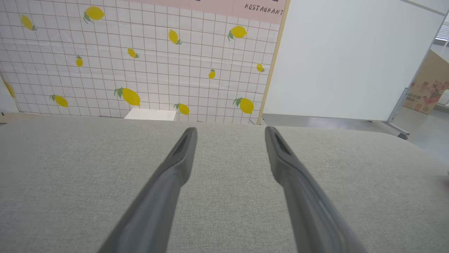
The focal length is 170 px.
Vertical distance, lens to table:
0.197 meters
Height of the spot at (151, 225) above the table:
0.137 meters
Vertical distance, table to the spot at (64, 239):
0.000 meters
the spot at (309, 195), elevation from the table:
0.147 meters
